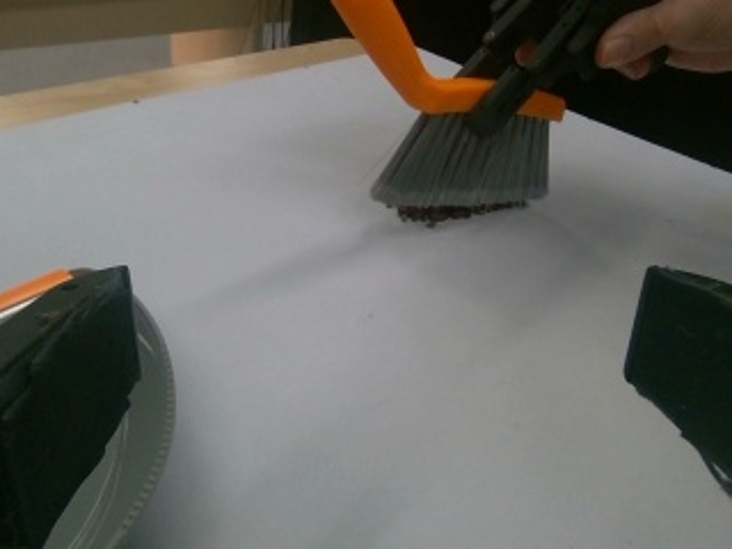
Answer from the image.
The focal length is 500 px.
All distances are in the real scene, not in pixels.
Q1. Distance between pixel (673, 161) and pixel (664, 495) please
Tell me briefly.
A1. Roughly 405 mm in a straight line.

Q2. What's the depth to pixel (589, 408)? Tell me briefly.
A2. Looks like 243 mm.

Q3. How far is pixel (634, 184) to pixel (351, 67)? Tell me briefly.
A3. Roughly 316 mm in a straight line.

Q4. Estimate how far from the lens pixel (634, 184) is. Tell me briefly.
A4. 454 mm from the camera.

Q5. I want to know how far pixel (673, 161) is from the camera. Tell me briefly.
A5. 515 mm or so.

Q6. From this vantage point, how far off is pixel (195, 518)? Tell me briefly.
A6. Looks like 168 mm.

